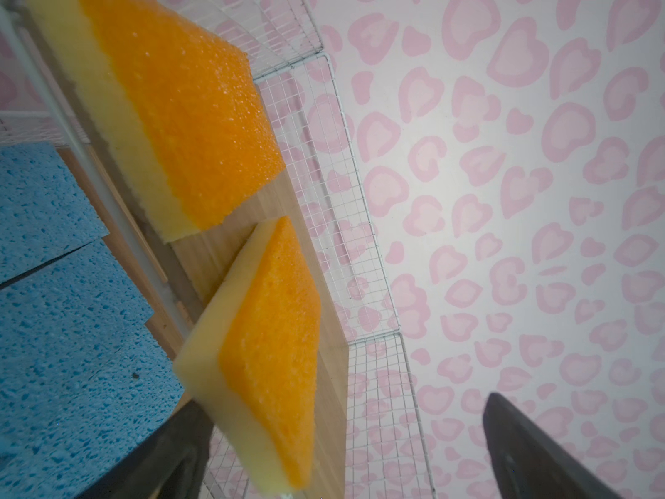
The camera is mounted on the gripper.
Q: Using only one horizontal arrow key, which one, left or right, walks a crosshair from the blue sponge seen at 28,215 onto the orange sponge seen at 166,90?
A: right
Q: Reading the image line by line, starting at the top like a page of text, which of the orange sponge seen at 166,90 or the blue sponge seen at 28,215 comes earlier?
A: the orange sponge
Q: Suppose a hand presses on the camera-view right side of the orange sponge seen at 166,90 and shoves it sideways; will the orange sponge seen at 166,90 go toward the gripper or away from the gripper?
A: away from the gripper
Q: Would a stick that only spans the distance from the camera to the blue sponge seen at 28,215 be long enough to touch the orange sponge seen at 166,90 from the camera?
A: yes
